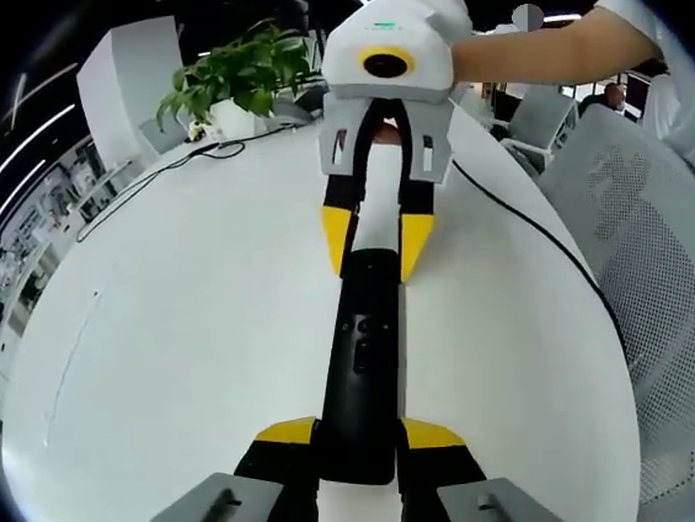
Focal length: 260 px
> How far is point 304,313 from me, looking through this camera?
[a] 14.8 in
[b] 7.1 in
[b] 7.1 in
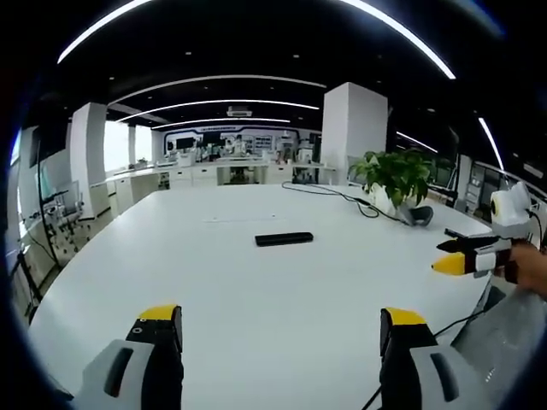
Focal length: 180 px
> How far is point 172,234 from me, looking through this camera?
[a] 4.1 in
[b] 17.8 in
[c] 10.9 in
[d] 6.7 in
[b] 17.8 in
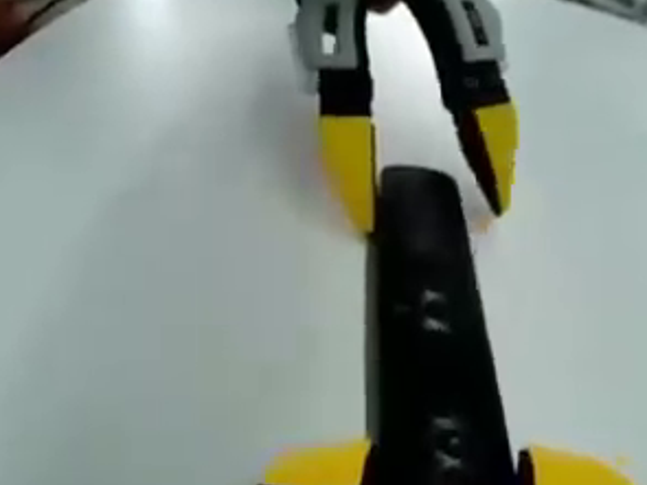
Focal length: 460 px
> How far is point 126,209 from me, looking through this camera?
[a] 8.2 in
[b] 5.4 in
[a] 8.2 in
